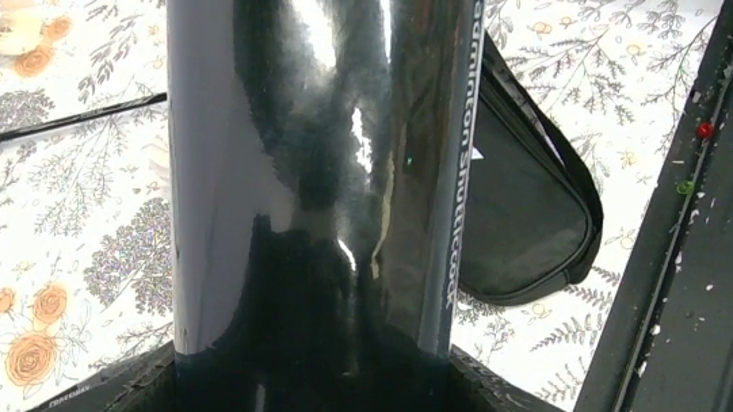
Q: Is the black cover at pixel <534, 206> farther from the right or left edge of the photo?
A: Left.
Q: If you covered the half of the photo that doesn't show the part of the black cover at pixel <534, 206>, which half would stay visible, right or left?
A: Right.
